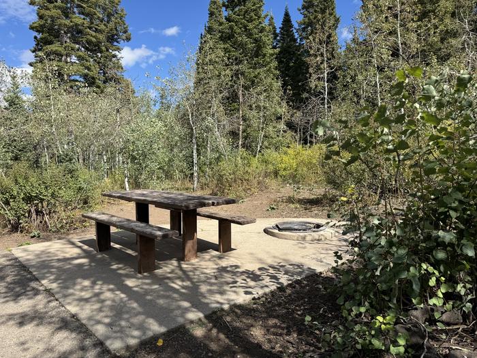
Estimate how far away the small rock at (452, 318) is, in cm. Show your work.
Edge pixels: (439, 319), (462, 319)
Physical size ≈ 13.9 cm
Apparent size = 462 − 439 = 23 px
Focal length ≈ 320 px
Depth = focal length × physical size ÷ apparent size = 320 × 13.9 ÷ 23 = 193.4 cm
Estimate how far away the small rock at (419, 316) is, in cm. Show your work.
Edge pixels: (408, 313), (430, 313)
Physical size ≈ 12.5 cm
Apparent size = 430 − 408 = 22 px
Depth = focal length × physical size ÷ apparent size = 320 × 12.5 ÷ 22 = 181.8 cm
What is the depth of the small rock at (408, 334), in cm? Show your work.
Edge pixels: (399, 324), (416, 345)
Physical size ≈ 14.8 cm
Apparent size = √((416 − 399)² + (345 − 324)²) = 27 px
Depth = focal length × physical size ÷ apparent size = 320 × 14.8 ÷ 27 = 175.4 cm
